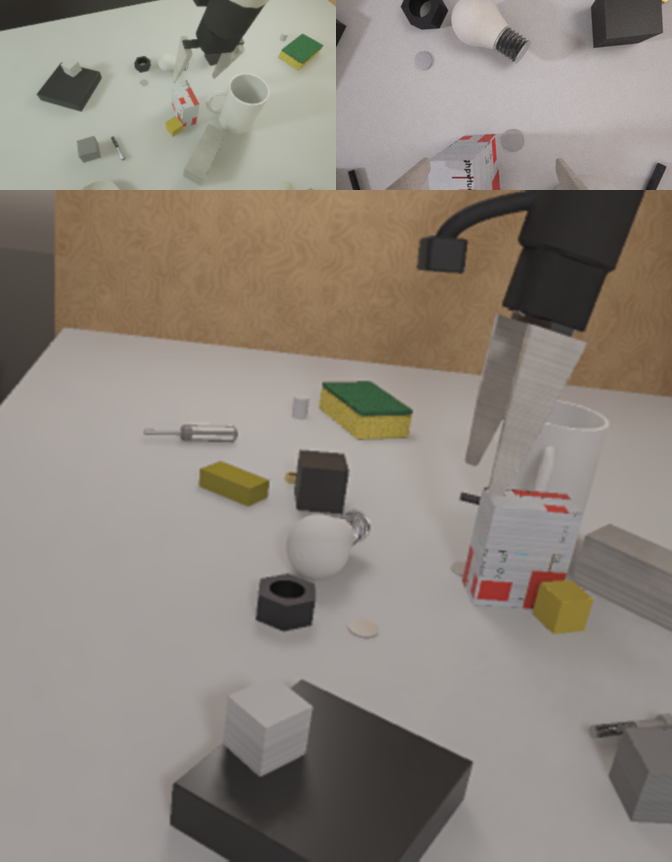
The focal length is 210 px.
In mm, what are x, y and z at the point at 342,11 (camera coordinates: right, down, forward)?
(-199, -103, 252)

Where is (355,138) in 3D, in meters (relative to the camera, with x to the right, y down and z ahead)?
(-0.186, 0.054, 0.257)

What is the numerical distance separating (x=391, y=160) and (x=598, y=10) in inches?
10.94

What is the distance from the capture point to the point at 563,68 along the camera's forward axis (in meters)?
0.21

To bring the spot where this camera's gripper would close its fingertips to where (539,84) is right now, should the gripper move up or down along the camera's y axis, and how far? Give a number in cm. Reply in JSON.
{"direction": "up", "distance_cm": 5.9}

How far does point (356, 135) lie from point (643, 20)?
0.33 m

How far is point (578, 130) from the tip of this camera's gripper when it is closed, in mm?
109

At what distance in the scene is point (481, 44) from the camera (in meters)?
0.19

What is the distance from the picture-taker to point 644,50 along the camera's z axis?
0.20m

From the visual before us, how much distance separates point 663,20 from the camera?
193 mm

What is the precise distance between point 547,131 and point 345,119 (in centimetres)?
24.9

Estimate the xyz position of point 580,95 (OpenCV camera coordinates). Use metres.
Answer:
(0.078, 0.001, 0.209)

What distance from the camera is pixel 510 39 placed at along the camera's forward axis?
186 mm

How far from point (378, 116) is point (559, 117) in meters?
0.21

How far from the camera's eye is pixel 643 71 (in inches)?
7.79

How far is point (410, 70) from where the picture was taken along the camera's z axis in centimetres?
24.0

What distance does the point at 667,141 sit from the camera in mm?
197

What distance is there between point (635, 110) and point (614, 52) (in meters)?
0.06

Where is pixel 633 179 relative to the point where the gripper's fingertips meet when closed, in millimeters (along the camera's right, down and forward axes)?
(137, 35, 61)

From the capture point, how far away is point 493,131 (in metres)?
0.23

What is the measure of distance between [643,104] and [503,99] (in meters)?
0.14
